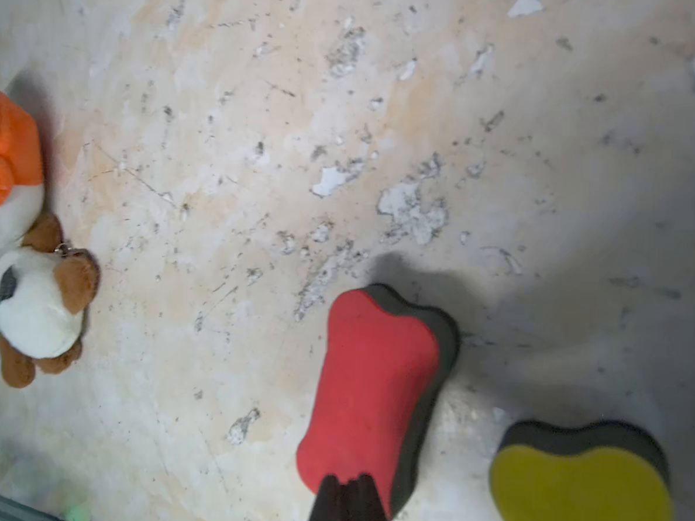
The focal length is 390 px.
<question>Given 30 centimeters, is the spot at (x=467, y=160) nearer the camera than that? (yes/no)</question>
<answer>yes</answer>
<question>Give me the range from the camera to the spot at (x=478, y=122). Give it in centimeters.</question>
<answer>11.6 centimeters</answer>
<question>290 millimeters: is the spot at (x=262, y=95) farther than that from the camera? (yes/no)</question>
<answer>no</answer>
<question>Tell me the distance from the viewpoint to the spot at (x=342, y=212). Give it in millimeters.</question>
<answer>142 millimeters</answer>
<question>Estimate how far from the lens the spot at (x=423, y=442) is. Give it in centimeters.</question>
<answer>12.9 centimeters</answer>
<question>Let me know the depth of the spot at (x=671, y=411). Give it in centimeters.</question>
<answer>9.7 centimeters</answer>
